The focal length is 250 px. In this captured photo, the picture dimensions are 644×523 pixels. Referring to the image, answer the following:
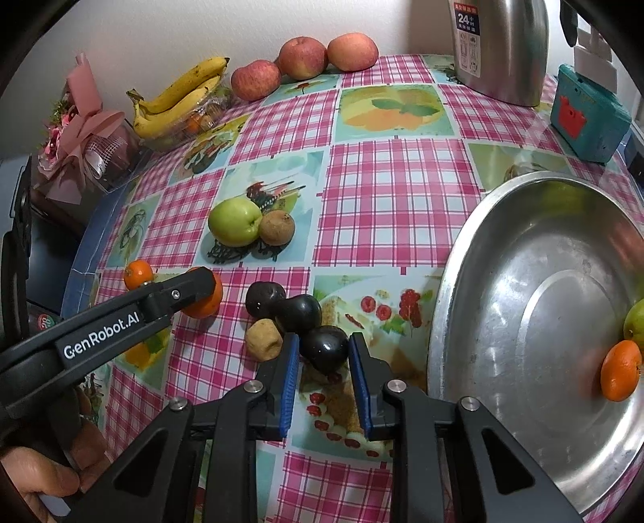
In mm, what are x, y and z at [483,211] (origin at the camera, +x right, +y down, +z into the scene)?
(88, -36, 110)

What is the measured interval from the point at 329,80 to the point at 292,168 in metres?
0.194

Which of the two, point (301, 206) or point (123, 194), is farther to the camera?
point (123, 194)

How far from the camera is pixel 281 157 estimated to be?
22.4 cm

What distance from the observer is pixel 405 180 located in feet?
0.557

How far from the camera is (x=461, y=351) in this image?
10.9cm

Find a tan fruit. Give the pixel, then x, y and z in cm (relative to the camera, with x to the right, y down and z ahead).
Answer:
(265, 338), at (-3.3, 3.6, 13.9)

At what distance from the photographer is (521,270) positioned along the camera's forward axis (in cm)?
12.0

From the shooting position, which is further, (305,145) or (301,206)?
(305,145)

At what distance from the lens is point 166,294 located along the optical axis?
114 millimetres

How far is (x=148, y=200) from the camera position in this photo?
30.2 cm

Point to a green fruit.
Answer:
[636,324]

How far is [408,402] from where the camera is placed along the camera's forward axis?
0.229ft

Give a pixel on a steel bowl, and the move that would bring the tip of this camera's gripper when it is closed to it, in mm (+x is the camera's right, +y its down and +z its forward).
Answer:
[502, 281], offset (110, -33, -7)

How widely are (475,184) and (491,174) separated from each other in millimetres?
22

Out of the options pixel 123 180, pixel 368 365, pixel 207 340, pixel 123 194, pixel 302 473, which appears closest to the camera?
pixel 368 365

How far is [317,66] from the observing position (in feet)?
0.886

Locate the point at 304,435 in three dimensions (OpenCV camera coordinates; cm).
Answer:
(-1.0, 9.8, 12.9)

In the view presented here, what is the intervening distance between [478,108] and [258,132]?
0.256m

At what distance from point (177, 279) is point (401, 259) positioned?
13.8cm

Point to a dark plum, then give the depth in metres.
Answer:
(325,348), 0.125 metres
